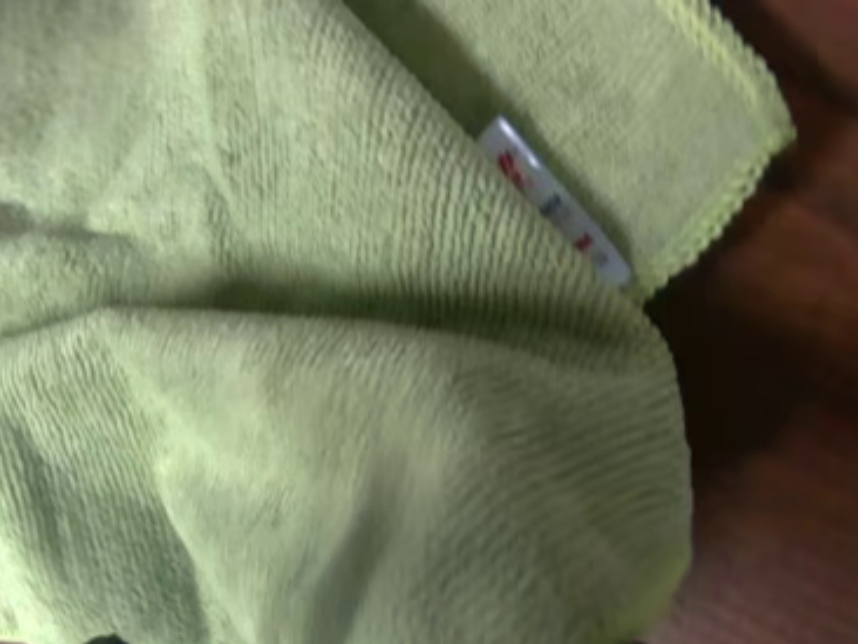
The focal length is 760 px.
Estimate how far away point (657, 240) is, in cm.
13.2
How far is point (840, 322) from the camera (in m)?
0.125
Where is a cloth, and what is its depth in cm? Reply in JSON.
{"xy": [235, 401], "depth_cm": 14.0}
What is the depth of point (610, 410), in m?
0.110
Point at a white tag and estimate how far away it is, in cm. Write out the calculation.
Pixel: (500, 141)
Edge pixels: (488, 126), (622, 283)
Size in the image = √((622 − 488)² + (283 − 126)²) = 206 px
True size ≈ 3.7 cm
Depth = focal length × true size / size in the image = 760 × 3.7 / 206 = 13.7 cm
